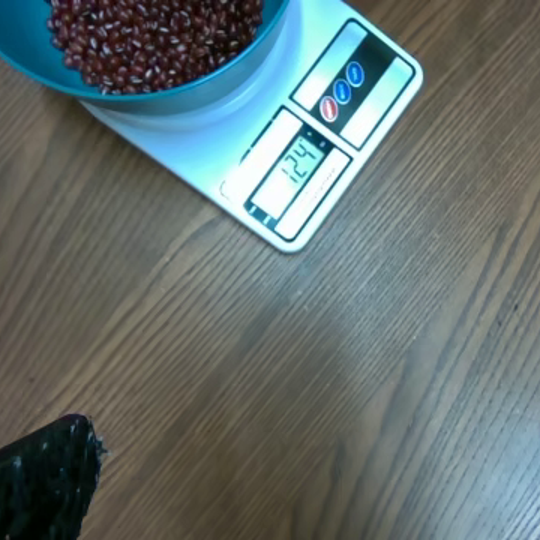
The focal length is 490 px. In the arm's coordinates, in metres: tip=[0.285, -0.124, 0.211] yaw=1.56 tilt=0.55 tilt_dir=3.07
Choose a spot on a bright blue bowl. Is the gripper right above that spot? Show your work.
Bright blue bowl: at (15, 35)
Spot straight below the gripper: (321, 356)
Error right in the picture ≈ -0.157 m
Error up in the picture ≈ 0.164 m
Picture right, in the arm's axes = (cos(yaw), sin(yaw)) = (cos(1.56), sin(1.56)) = (0.011, 1.000)
Picture up, in the arm's axes = (-sin(yaw), cos(yaw)) = (-1.000, 0.011)
Move = error right * picture right + error up * picture up = -0.157 * (0.011, 1.000) + 0.164 * (-1.000, 0.011) = (-0.166, -0.155) m
Target = tip + move = (0.285, -0.124) + (-0.166, -0.155) = (0.119, -0.279) m
Distance to move = sqrt((-0.166)^2 + (-0.155)^2) = 0.227 m
Lined up (within 0.02 m)? 0.227 >= 0.02, so no
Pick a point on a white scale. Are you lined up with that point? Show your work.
White scale: at (269, 150)
Spot straight below the gripper: (321, 356)
Error right in the picture ≈ -0.033 m
Error up in the picture ≈ 0.127 m
Picture right, in the arm's axes = (cos(yaw), sin(yaw)) = (cos(1.56), sin(1.56)) = (0.011, 1.000)
Picture up, in the arm's axes = (-sin(yaw), cos(yaw)) = (-1.000, 0.011)
Move = error right * picture right + error up * picture up = -0.033 * (0.011, 1.000) + 0.127 * (-1.000, 0.011) = (-0.127, -0.032) m
Target = tip + move = (0.285, -0.124) + (-0.127, -0.032) = (0.158, -0.156) m
Distance to move = sqrt((-0.127)^2 + (-0.032)^2) = 0.131 m
Lined up (within 0.02 m)? 0.131 >= 0.02, so no
